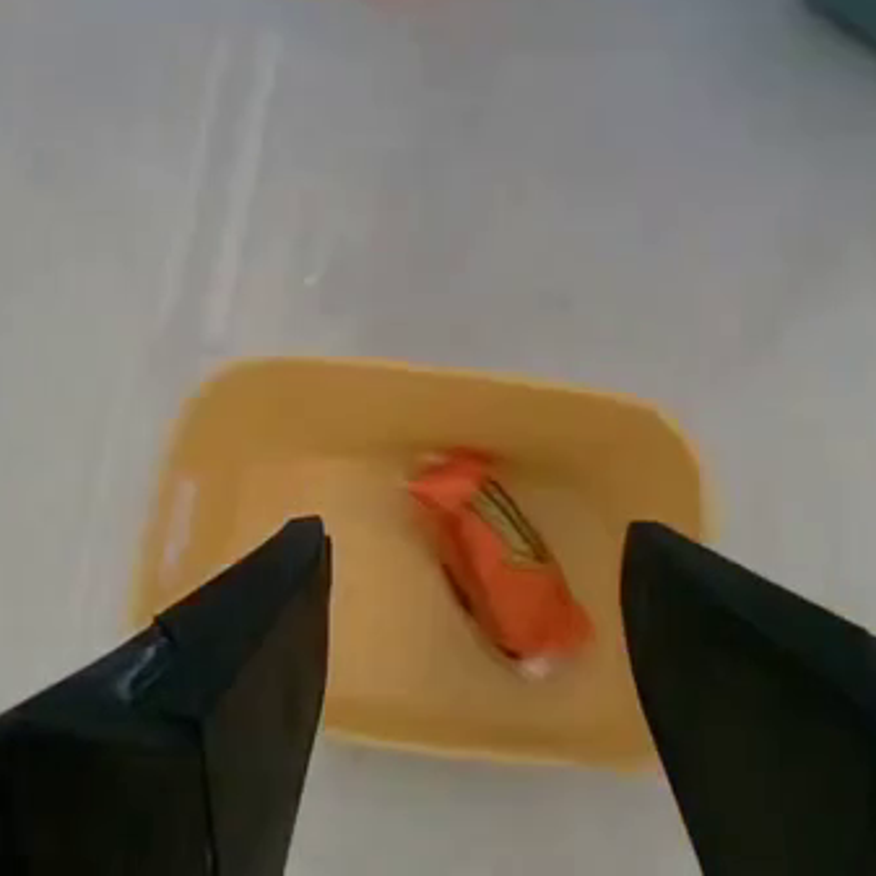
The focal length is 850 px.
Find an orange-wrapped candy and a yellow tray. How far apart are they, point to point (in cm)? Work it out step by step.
Orange-wrapped candy: at (502, 567), depth ≈ 26.1 cm
Yellow tray: at (305, 432), depth ≈ 27.9 cm
Offset in the image plane ≈ 7.5 cm
Depth offset = 27.9 − 26.1 = 1.8 cm
Total distance = √(offset in the image plane² + depth offset²) = √(7.5² + 1.8²) = 7.7 cm
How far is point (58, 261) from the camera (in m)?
0.336
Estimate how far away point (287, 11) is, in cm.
39.4
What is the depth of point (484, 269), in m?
0.334
